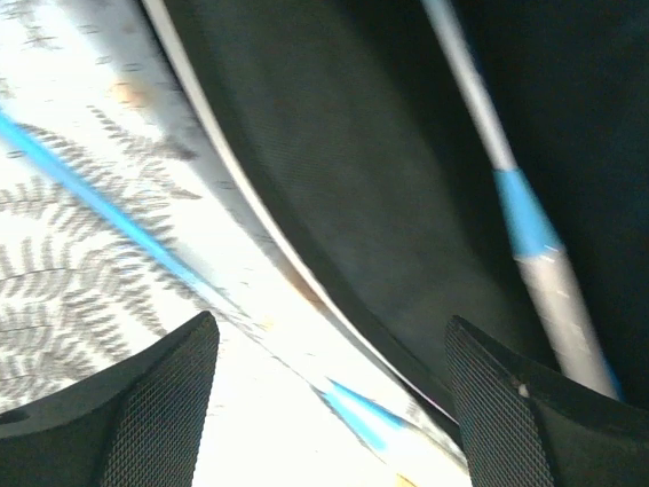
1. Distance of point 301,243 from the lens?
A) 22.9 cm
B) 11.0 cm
A) 22.9 cm
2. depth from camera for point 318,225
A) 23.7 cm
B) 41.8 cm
A) 23.7 cm
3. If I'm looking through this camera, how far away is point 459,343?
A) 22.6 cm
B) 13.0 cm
B) 13.0 cm
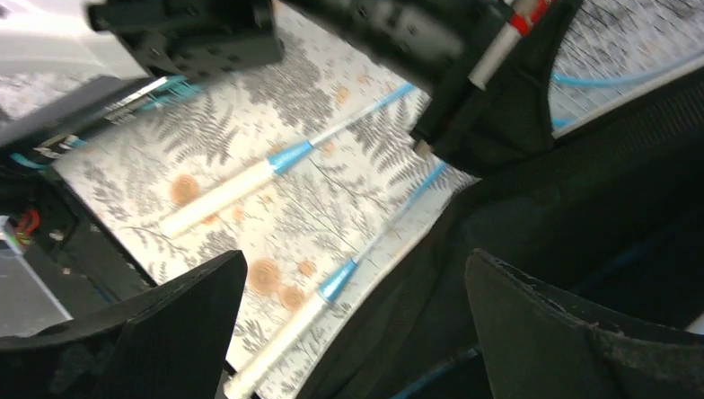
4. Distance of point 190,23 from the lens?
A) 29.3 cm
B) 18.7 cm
B) 18.7 cm
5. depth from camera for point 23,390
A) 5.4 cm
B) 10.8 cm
A) 5.4 cm
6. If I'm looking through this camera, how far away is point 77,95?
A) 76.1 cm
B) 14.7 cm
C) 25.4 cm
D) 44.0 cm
D) 44.0 cm
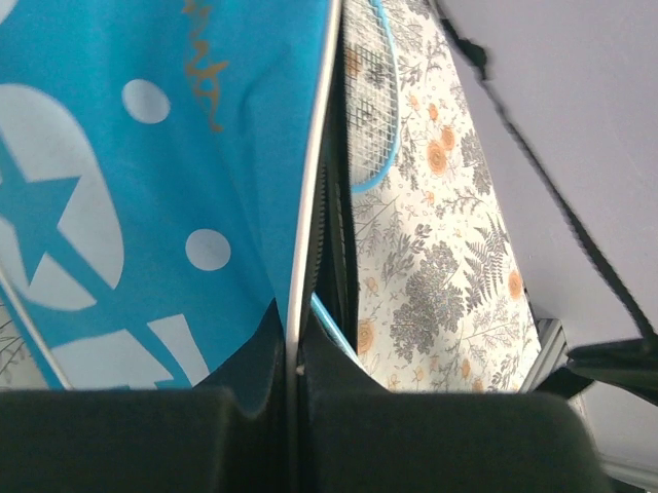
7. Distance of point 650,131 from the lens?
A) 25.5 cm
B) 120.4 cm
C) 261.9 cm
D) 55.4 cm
D) 55.4 cm
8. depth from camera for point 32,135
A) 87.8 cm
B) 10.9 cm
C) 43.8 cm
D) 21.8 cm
D) 21.8 cm
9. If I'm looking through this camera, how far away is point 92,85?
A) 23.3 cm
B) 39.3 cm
A) 23.3 cm
